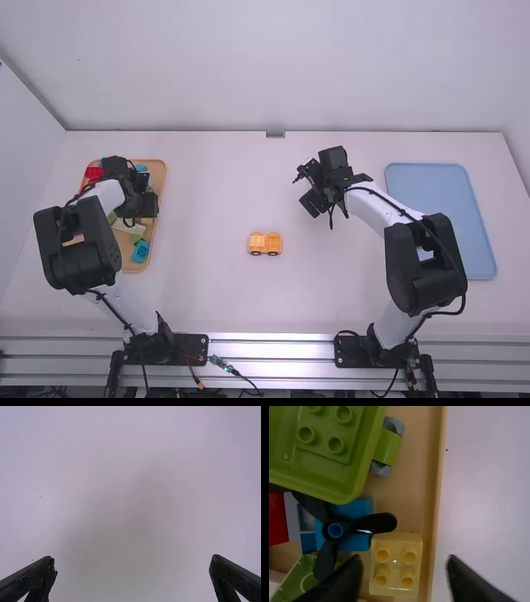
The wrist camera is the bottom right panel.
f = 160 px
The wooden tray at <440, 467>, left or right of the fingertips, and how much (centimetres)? Right: 2.5 cm
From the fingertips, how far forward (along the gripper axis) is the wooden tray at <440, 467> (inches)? Approximately 1.5 in
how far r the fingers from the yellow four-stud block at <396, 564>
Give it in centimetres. Approximately 0.6 cm
